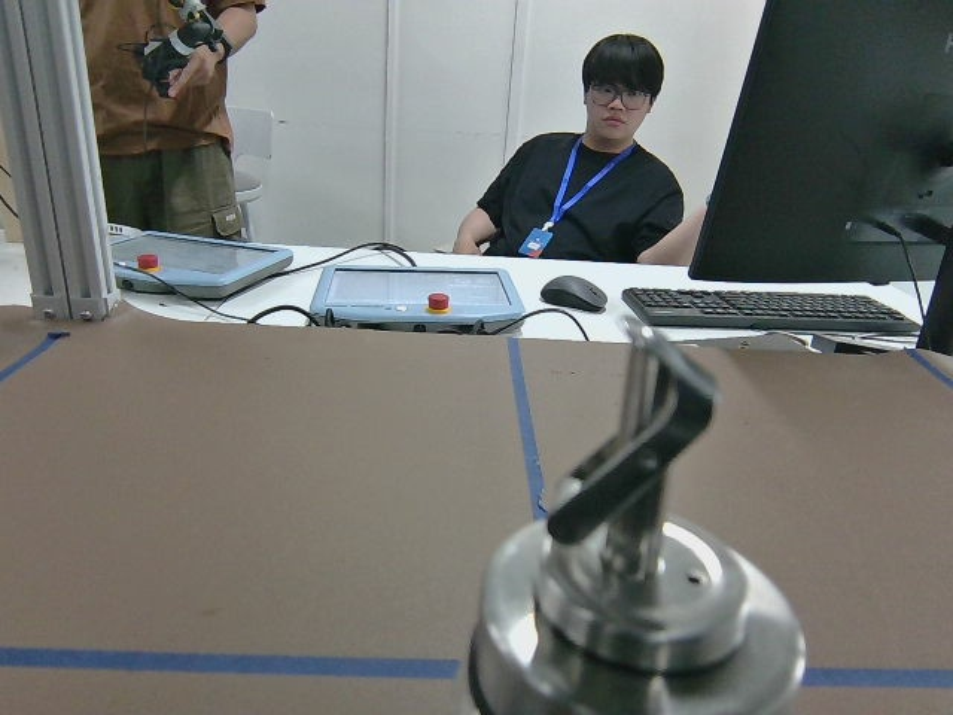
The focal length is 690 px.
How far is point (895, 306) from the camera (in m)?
1.162
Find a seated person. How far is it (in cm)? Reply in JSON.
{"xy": [596, 186], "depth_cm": 173.9}
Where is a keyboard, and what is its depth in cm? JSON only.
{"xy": [766, 309], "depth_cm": 107.6}
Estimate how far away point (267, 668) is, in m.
0.294
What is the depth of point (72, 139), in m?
0.557
